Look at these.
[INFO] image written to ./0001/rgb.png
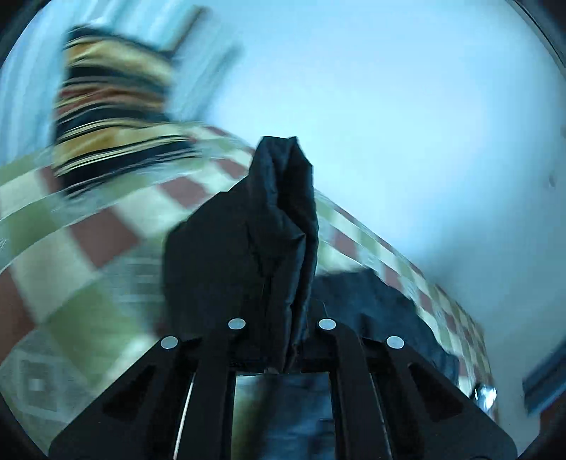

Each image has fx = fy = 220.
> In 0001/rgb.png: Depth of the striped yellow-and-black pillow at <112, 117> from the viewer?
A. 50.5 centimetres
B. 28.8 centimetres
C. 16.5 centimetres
B.
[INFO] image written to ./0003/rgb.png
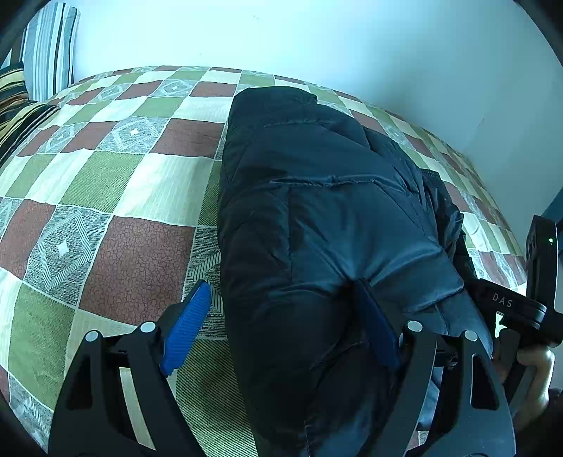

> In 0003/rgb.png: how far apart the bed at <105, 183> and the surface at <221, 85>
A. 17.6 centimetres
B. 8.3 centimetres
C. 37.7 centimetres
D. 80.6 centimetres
C.
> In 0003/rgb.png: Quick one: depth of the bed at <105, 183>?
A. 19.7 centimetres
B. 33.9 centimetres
A.
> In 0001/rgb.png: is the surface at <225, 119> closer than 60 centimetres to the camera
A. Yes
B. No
B.
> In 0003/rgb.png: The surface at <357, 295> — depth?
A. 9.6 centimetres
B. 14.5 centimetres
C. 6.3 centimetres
A.
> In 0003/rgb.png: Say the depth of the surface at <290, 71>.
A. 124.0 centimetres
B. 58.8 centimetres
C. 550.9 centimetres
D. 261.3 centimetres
B.
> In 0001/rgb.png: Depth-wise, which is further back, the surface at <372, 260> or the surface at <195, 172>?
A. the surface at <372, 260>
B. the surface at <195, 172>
A.
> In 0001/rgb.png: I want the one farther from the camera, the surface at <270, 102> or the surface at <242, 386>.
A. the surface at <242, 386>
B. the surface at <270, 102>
B.
